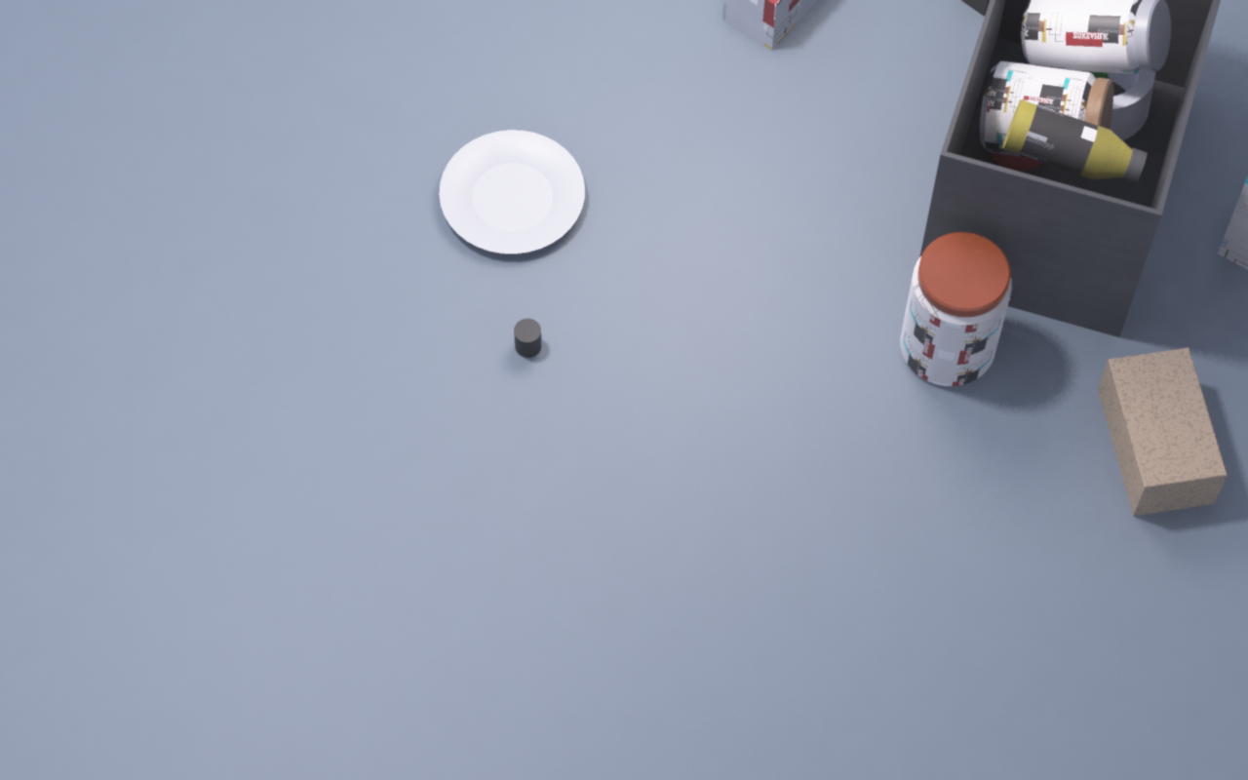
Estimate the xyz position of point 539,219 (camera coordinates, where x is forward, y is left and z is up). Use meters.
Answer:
(2.644, 0.081, 0.164)

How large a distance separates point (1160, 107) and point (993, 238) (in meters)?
0.308

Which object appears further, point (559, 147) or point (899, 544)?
point (559, 147)

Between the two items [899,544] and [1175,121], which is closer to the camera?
[899,544]

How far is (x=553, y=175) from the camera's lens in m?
2.663

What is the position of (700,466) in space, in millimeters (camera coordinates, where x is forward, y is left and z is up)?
(2525, -70, -70)

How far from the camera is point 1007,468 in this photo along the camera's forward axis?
2527 mm

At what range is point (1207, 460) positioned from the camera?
246.4cm

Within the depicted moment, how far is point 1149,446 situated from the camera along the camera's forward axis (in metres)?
2.471

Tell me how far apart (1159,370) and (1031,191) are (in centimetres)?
21.8

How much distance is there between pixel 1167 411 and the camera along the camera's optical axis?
2.487 m

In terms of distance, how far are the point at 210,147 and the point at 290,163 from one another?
0.266ft

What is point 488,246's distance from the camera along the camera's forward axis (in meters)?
2.618

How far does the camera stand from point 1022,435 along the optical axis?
2.543 meters

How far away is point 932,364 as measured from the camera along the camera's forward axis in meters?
2.532

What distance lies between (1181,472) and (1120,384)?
0.100m

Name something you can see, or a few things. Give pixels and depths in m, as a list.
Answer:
- plate [512,191]: 2.659 m
